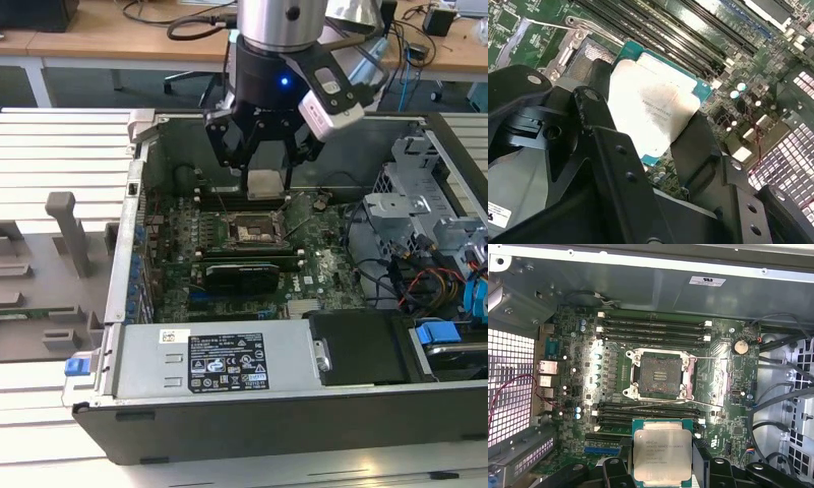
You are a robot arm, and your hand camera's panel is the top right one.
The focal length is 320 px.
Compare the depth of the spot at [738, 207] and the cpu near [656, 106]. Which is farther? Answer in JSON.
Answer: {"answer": "cpu near [656, 106]"}
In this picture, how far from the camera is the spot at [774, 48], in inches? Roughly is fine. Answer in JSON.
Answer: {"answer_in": 11}
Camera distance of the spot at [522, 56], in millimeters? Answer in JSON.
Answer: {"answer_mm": 277}
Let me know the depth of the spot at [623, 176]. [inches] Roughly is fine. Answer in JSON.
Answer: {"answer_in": 3}
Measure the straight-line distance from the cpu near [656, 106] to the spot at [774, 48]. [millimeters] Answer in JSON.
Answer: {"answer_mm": 191}
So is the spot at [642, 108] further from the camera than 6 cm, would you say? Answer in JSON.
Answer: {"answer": true}
